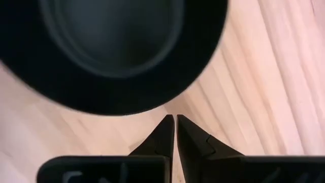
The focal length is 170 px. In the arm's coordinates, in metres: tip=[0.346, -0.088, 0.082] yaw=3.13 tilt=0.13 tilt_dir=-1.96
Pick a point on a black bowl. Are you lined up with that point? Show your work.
Black bowl: pixel (116, 51)
Going straight down, the gripper lands at: (167, 90)
Gap right in the picture ≈ -0.054 m
Gap up in the picture ≈ 0.044 m
Picture right, in the arm's axes = (cos(yaw), sin(yaw)) = (cos(3.13), sin(3.13)) = (-1.000, 0.012)
Picture up, in the arm's axes = (-sin(yaw), cos(yaw)) = (-0.012, -1.000)
Move = gap right · picture right + gap up · picture up = -0.054 · (-1.000, 0.012) + 0.044 · (-0.012, -1.000) = (0.053, -0.045) m
Goal = tip + move = (0.346, -0.088) + (0.053, -0.045) = (0.399, -0.133) m
Distance to move = √(0.053² + (-0.045)²) = 0.070 m
Lined up (within 0.02 m)? 0.070 ≥ 0.02, so no
